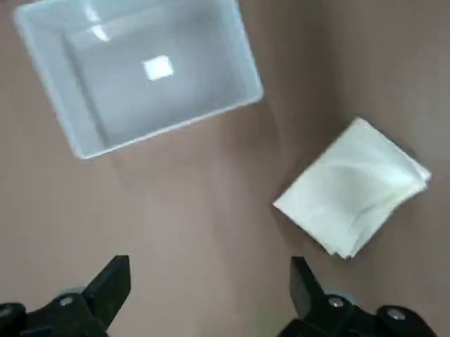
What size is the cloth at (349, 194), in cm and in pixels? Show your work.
Physical span ~ 24.9 cm
Edge pixels: (310, 234), (397, 147)
Apparent span = sqrt((397 - 310)**2 + (234 - 147)**2) = 123 px
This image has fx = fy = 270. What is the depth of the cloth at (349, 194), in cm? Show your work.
Depth = focal length * physical span / apparent span = 270 * 24.9 / 123 = 54.7 cm
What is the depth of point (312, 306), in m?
0.104
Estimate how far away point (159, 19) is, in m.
0.497
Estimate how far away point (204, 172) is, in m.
0.552
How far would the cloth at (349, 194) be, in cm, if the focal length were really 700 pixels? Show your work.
Depth = focal length * physical span / apparent span = 700 * 24.9 / 123 = 141.7 cm
